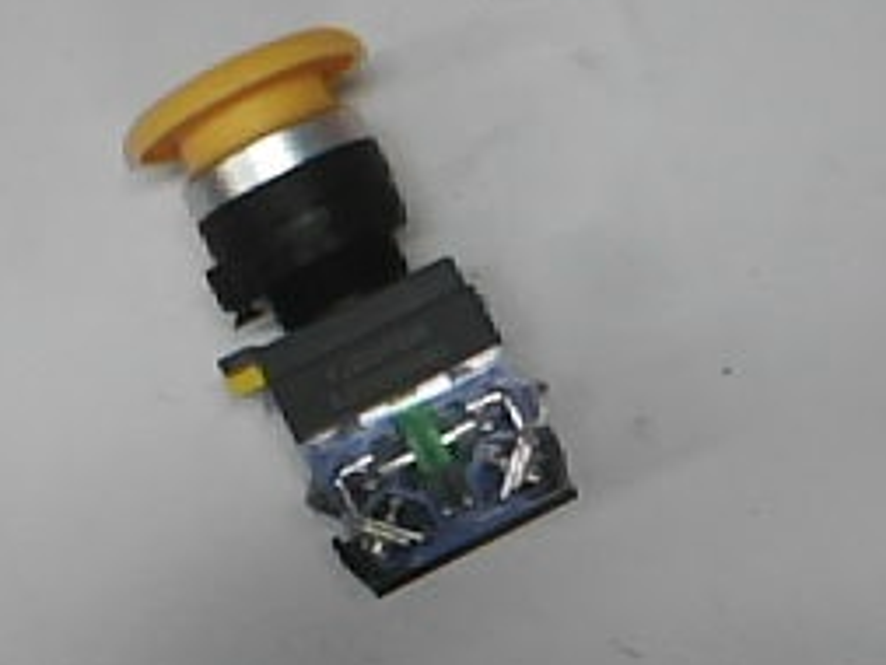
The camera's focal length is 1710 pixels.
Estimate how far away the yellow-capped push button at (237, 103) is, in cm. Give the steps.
Physical span: about 3.7 cm
Edges: (128, 156), (362, 45)
Apparent span = sqrt((362 - 128)^2 + (156 - 45)^2) = 259 px
Distance = focal length * physical span / apparent span = 1710 * 3.7 / 259 = 24.4 cm
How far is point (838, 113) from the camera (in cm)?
27.6
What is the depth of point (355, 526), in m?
0.239
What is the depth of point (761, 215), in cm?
27.3
